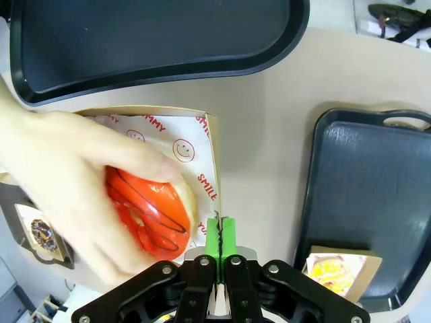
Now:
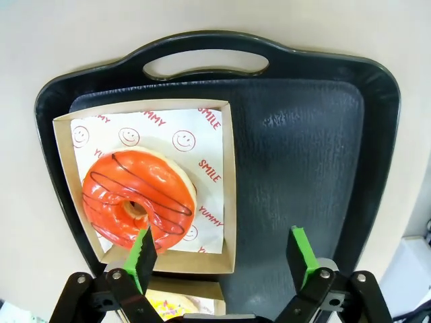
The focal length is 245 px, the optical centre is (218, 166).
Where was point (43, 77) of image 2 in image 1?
[307, 100]
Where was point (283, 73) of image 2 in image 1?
out of view
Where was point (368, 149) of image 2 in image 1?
out of view
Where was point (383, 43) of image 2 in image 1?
out of view
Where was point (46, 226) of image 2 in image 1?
[250, 212]
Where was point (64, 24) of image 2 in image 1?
[332, 71]
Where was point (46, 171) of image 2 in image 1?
[282, 167]
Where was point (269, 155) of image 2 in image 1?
[418, 171]
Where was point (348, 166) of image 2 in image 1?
out of view
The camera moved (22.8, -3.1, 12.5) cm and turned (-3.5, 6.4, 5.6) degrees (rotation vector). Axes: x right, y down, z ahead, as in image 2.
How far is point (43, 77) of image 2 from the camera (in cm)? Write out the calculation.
Match in image 1: (307, 100)
Lens distortion: too large to triangulate
Depth ≈ 16.9 cm
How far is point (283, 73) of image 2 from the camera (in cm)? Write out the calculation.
Match in image 1: out of view, so can't triangulate
Depth ≈ 15.7 cm
